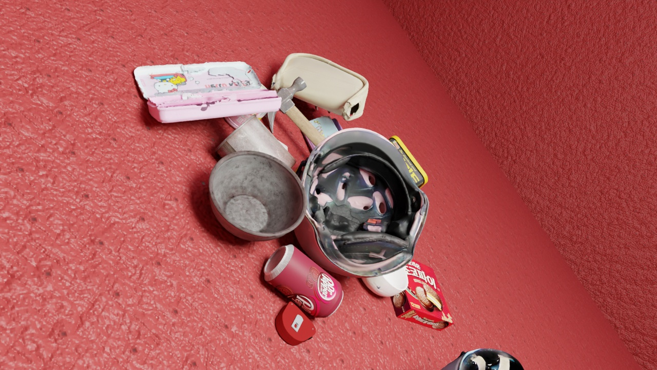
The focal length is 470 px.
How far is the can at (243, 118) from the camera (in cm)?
86.5
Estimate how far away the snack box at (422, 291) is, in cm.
96.9
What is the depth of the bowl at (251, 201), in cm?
69.0
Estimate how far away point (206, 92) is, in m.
0.73
